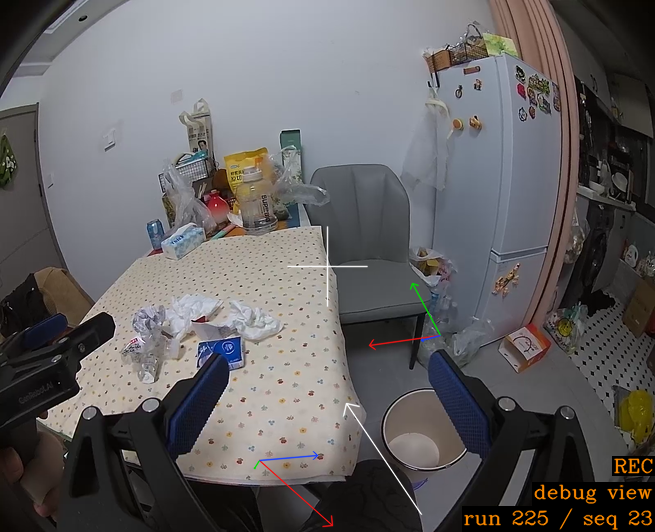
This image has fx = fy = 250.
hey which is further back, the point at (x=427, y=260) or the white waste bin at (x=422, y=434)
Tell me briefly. The point at (x=427, y=260), by depth.
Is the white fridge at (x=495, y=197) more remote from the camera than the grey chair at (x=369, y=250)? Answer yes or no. no
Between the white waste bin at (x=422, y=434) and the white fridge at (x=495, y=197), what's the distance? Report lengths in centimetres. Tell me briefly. Straight line: 93.8 cm.
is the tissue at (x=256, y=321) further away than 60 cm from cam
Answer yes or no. no
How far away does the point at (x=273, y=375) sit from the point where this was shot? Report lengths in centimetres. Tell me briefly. The depth is 32.2 cm.
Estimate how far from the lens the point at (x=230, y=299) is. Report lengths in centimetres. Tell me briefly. About 49.0 cm.
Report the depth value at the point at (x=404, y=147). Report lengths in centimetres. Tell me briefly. The camera is 113.9 cm from the point at (x=404, y=147).
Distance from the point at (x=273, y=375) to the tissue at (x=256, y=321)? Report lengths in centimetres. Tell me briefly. approx 10.4 cm
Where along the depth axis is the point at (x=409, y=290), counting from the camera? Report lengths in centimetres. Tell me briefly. It's about 98.2 cm away.
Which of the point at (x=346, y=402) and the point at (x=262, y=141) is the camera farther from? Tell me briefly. The farther one is the point at (x=262, y=141).
